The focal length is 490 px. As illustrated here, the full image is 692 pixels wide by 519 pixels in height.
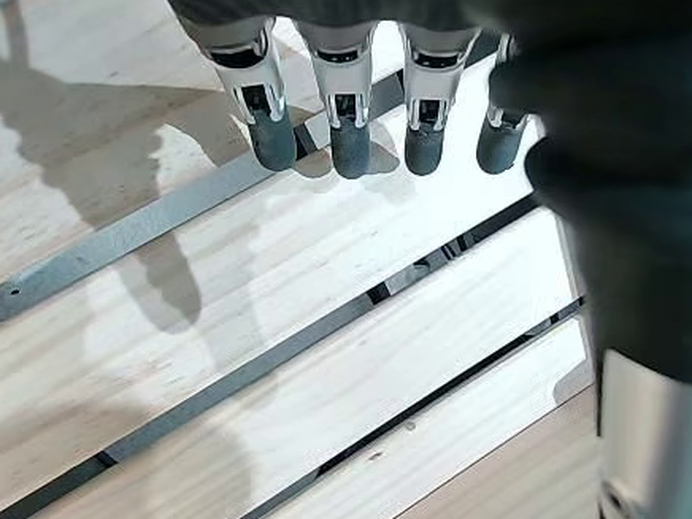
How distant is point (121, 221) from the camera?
0.597 feet

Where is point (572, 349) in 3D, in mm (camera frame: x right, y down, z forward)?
(136, 55, 287)

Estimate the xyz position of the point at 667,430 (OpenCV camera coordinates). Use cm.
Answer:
(3.8, 2.1, 5.6)

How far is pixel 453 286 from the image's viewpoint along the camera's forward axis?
240 mm

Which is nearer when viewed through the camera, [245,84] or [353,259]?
[245,84]

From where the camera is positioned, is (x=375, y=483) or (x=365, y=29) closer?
(x=365, y=29)

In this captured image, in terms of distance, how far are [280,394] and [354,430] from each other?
0.05m

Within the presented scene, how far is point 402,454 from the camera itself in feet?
0.91

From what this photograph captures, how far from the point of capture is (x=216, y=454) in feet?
0.78

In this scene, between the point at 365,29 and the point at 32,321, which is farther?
the point at 32,321

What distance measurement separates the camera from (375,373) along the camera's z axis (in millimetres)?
249

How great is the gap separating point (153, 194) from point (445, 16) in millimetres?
130

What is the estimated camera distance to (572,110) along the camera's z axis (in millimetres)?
50

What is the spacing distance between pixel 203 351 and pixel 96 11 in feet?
0.41

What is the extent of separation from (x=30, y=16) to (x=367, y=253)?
0.14 metres

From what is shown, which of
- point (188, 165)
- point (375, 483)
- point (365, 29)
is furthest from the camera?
point (375, 483)

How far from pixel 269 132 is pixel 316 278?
71mm

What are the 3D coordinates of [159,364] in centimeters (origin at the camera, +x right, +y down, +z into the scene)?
(-7.5, 4.3, 20.9)

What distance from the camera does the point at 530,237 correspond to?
0.792 ft

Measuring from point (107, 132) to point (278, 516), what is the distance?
0.674 ft

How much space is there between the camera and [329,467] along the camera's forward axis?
0.26 m

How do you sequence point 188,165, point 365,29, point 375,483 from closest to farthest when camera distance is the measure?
point 365,29 → point 188,165 → point 375,483

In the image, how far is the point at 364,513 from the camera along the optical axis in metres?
0.28
